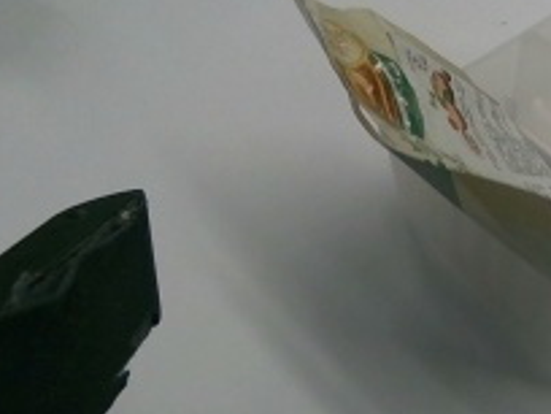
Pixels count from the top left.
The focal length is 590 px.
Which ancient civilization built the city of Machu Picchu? The Inca civilization built Machu Picchu.
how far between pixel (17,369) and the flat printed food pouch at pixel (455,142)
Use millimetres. about 156 mm
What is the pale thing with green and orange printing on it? A printed packet
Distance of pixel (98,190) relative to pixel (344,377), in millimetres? about 165 mm
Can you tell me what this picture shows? A pale printed packet extends in from the right above a plain whitish surface, with a dark angular object at the lower left.
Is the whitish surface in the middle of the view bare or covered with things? It is bare there, with just a soft shadow across it.
